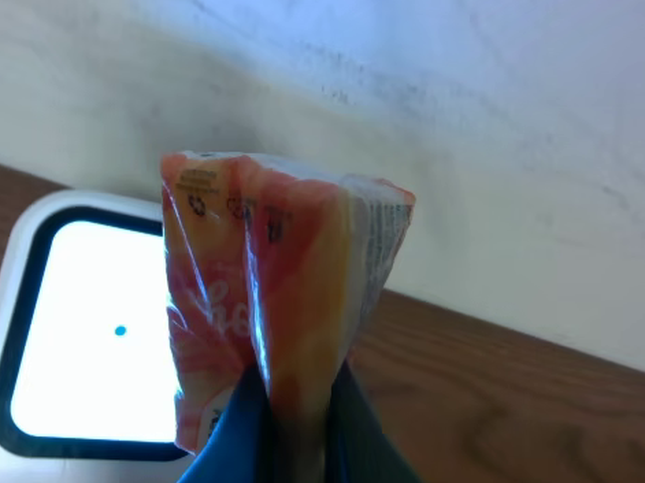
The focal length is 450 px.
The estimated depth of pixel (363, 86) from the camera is 7.2 inches.
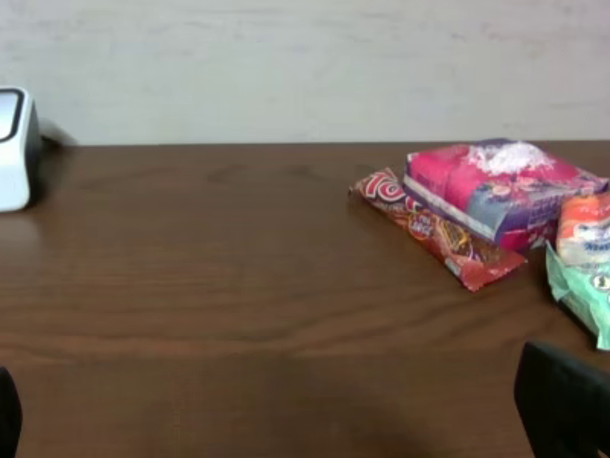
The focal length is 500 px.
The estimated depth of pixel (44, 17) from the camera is 19.5 inches.
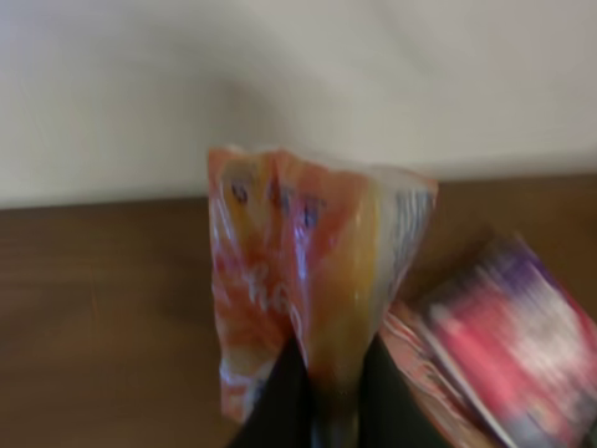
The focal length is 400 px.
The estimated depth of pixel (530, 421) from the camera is 10.9 inches.
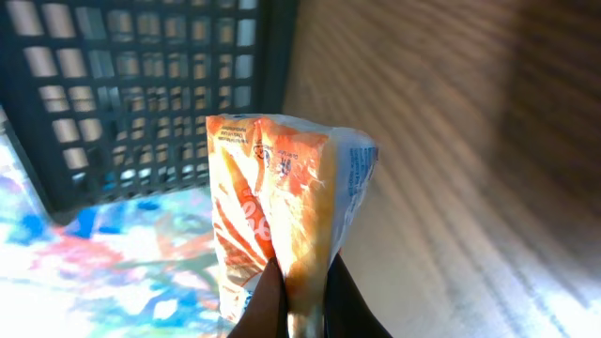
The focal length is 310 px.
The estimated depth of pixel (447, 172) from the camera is 5.2 inches.
